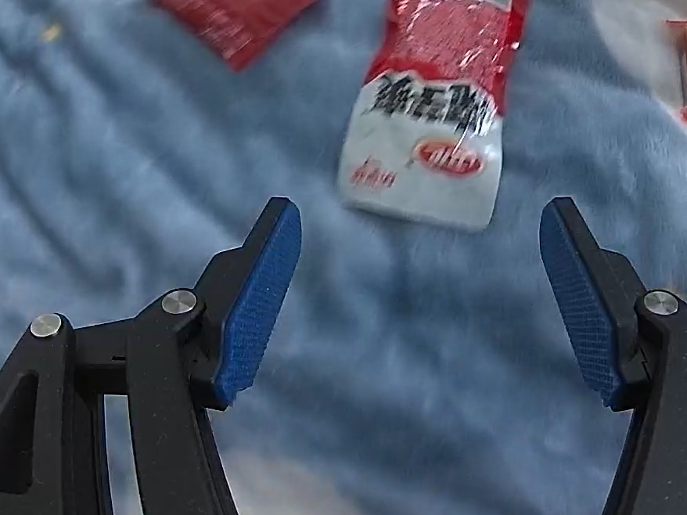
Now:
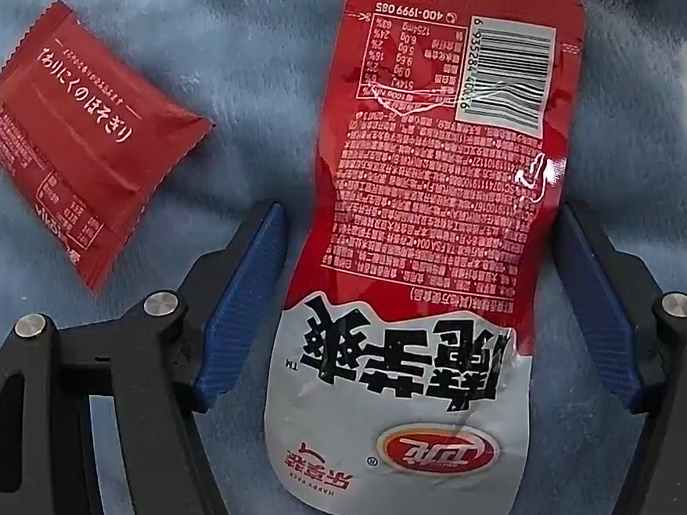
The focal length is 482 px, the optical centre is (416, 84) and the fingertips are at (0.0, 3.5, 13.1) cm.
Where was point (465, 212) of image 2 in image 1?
[467, 37]
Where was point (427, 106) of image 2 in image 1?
out of view
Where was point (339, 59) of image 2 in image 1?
out of view
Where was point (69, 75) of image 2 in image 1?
out of view
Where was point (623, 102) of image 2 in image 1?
[556, 2]
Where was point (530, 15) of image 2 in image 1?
out of view
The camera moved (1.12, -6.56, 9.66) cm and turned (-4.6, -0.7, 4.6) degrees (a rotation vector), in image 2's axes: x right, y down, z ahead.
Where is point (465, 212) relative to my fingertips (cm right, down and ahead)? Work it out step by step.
Same point in image 1: (467, 37)
Lens distortion: small
Corrected for the turn = (467, 37) rotated by (4.6, 0.7, -4.6) degrees = (468, -7)
Disparity in y = -7 − 212 = -219 px
Pixels from centre = -7 − 84 = -91 px
Depth = (focal length × move down − pixels from centre × move ahead) ÷ disparity = (482 × (-6.56) − (-91) × 9.66) ÷ (-219) = (-3161.92 − (-879.06)) ÷ (-219) = -2282.86 ÷ (-219) = 10.4 cm
Right of the camera = (x − centre x) × depth ÷ focal length = (465 − 416) × 10.4 ÷ 482 = 1.1 cm
Down from the camera = (y − centre y) × depth ÷ focal length = (212 − 84) × 10.4 ÷ 482 = 2.8 cm
Offset = (right, down, depth) − fingertips = (1.1, 2.8, 10.4) − (0.0, 3.5, 13.1) = (1.1, -0.7, -2.7) cm
Between the fingers? maybe
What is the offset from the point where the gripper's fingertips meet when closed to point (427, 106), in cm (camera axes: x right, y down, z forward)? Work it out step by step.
Same point in image 1: out of view, so can't triangulate
Estimated depth ≈ 11.4 cm
Right of the camera = (x − centre x) × depth ÷ focal length = (427 − 416) × 11.4 ÷ 482 = 0.3 cm
Down from the camera = (y − centre y) × depth ÷ focal length = (106 − 84) × 11.4 ÷ 482 = 0.5 cm
Offset = (right, down, depth) − fingertips = (0.3, 0.5, 11.4) − (0.0, 3.5, 13.1) = (0.3, -3.0, -1.7) cm
Between the fingers? no
